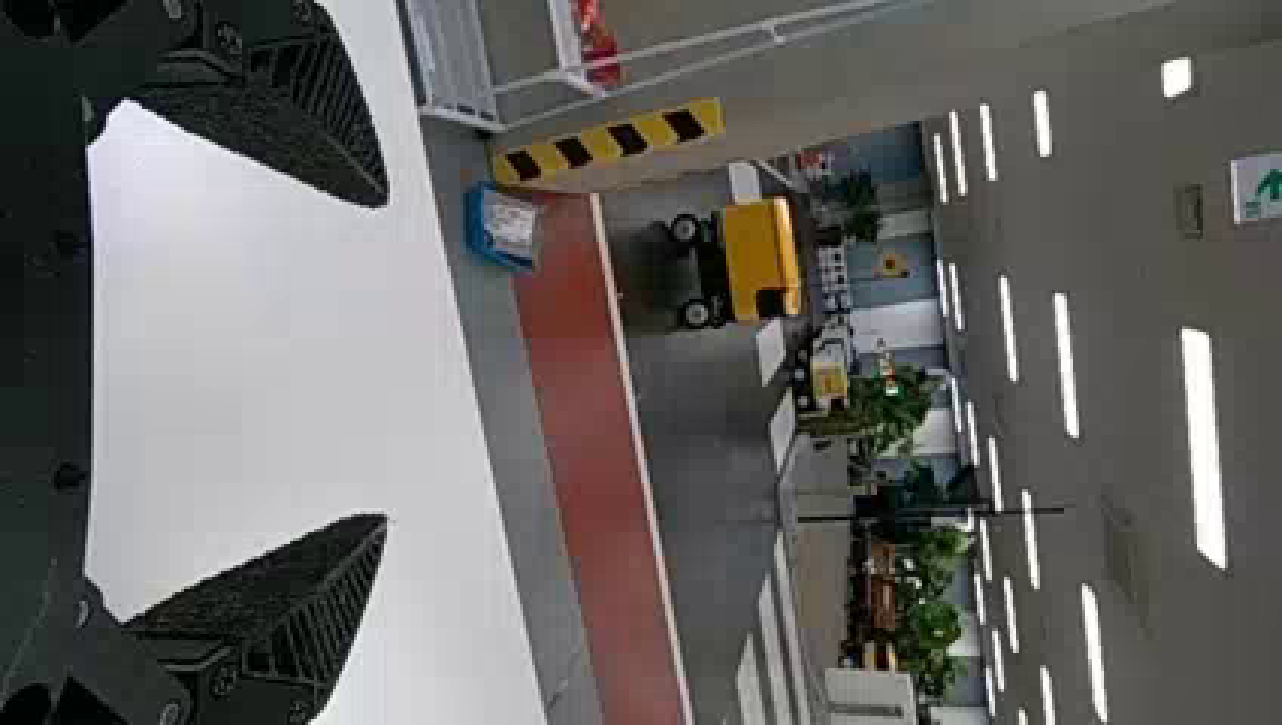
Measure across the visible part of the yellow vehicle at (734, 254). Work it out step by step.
True size ≈ 70.7 cm
Opposite edges: (728, 208), (744, 322)
Apparent size = √((744 − 728)² + (322 − 208)²) = 115 px
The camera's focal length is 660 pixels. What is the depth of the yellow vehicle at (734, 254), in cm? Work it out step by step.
Distance from the camera = focal length × true size / apparent size = 660 × 70.7 / 115 = 405.8 cm
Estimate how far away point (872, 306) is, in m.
11.843
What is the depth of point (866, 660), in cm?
862.3
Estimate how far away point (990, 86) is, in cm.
207.2
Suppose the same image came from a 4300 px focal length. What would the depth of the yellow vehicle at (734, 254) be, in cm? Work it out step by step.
Distance from the camera = focal length × true size / apparent size = 4300 × 70.7 / 115 = 2643.6 cm
